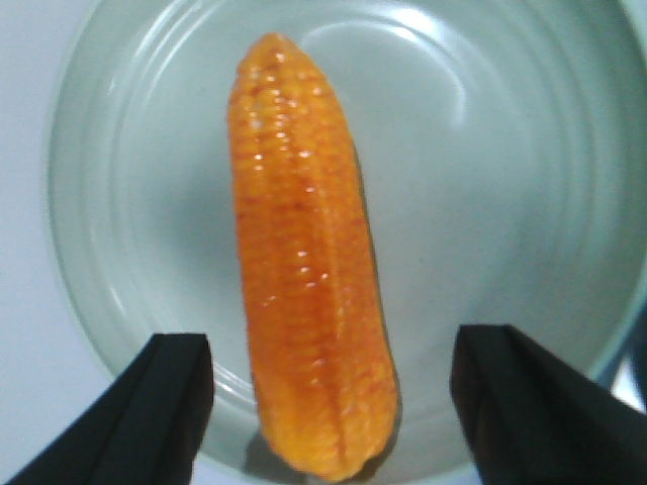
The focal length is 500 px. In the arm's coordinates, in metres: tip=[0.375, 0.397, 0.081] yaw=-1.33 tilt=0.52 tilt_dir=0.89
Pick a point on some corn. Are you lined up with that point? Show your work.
Corn: at (321, 366)
Going straight down, the gripper lands at: (361, 348)
Offset right in the image ≈ -0.009 m
Offset up in the image ≈ -0.004 m
Image right, in the arm's axes = (cos(yaw), sin(yaw)) = (cos(-1.33), sin(-1.33)) = (0.238, -0.971)
Image up, in the arm's axes = (-sin(yaw), cos(yaw)) = (0.971, 0.238)
Move = offset right × image right + offset up × image up = -0.009 × (0.238, -0.971) + (-0.004) × (0.971, 0.238) = (-0.006, 0.008) m
Goal = tip + move = (0.375, 0.397) + (-0.006, 0.008) = (0.369, 0.405) m
Distance to move = √((-0.006)² + 0.008²) = 0.010 m
Lined up (within 0.02 m)? 0.010 < 0.02, so yes
